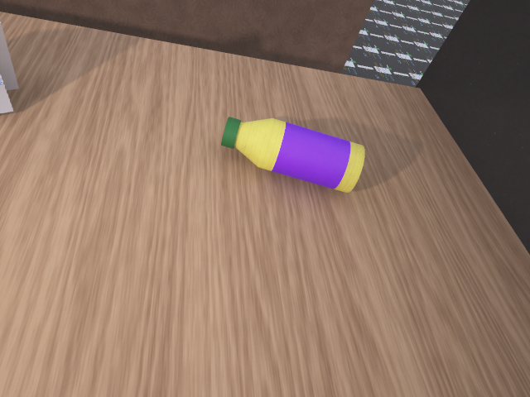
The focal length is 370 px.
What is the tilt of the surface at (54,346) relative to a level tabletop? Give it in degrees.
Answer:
0°
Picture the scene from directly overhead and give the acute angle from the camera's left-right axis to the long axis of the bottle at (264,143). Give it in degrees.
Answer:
8°
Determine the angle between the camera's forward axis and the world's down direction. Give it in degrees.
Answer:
43°
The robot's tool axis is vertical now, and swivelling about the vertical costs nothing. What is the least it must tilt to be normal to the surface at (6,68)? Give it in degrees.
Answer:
90°
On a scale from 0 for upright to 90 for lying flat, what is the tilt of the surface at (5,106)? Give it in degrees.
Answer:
25°
